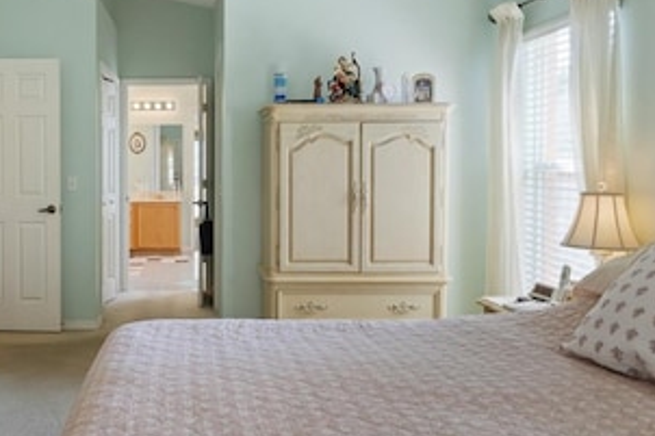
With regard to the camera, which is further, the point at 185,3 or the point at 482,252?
the point at 185,3

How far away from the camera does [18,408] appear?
2.95 meters

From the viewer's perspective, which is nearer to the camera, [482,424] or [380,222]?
[482,424]

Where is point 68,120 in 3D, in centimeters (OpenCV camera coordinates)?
(-193, -72, 422)

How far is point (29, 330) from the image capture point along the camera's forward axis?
13.9ft

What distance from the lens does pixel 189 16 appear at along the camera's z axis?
5.55 metres

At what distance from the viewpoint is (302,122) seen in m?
3.56

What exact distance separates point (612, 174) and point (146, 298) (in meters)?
3.89

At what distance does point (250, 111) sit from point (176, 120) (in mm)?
5048

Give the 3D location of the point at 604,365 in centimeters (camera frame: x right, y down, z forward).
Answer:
(71, 38, 194)

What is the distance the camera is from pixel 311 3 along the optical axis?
402 cm

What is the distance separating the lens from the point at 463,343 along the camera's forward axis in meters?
2.15

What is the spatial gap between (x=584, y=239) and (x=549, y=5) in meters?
1.51

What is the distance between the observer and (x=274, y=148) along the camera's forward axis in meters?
3.58

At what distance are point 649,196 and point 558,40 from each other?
3.63ft

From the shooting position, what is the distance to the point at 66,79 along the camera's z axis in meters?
4.15

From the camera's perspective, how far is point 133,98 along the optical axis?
848 cm

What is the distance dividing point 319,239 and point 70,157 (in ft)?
6.65

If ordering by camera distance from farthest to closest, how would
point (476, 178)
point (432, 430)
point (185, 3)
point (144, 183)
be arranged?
point (144, 183) > point (185, 3) > point (476, 178) > point (432, 430)

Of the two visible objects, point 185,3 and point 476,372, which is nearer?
point 476,372

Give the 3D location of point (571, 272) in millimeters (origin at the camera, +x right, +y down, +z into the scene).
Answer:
(1167, 246, 3502)

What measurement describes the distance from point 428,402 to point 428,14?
322cm

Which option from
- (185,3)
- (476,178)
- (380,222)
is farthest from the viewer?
(185,3)
